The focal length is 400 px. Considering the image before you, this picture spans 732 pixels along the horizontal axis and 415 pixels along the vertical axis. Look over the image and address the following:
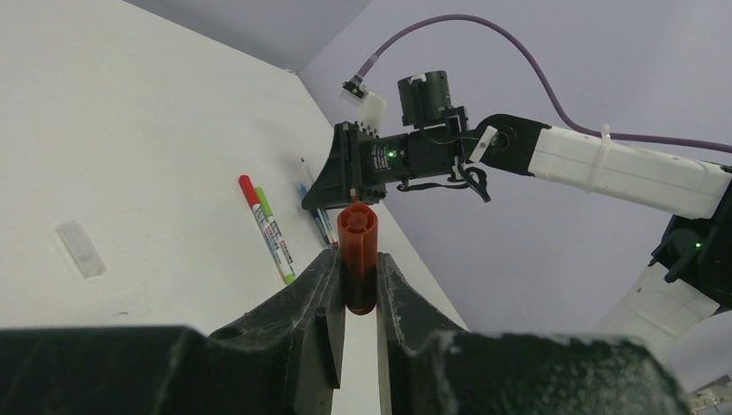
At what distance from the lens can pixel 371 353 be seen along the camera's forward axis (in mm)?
470

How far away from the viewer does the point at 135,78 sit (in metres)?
0.433

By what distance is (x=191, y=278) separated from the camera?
1.090 ft

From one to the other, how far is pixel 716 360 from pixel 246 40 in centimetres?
98.5

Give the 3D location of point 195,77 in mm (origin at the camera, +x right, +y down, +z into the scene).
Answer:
(-228, -174, 534)

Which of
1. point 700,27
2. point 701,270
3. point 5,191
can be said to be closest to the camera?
point 5,191

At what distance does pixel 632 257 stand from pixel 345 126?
21.84 inches

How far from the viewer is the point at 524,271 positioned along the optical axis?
74.1cm

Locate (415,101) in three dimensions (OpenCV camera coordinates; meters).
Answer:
(0.053, -0.115, 0.431)

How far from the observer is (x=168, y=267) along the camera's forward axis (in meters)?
0.321

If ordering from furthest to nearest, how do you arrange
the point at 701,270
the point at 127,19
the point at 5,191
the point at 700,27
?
the point at 700,27, the point at 127,19, the point at 701,270, the point at 5,191

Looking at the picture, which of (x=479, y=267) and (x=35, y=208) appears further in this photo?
(x=479, y=267)

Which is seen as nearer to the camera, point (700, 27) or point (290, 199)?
point (290, 199)

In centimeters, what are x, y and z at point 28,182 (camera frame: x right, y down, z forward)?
(-23.3, -1.7, 27.4)

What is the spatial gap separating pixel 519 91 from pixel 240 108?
0.499m

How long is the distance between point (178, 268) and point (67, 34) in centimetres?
26.7

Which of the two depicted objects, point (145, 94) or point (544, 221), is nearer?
point (145, 94)

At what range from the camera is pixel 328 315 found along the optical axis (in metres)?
0.095

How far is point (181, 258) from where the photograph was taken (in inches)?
13.29

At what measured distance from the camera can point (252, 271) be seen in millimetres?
395

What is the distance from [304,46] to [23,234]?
0.707m

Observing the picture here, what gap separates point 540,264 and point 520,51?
39.9 cm

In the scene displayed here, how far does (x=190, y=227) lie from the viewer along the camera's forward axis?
14.41 inches
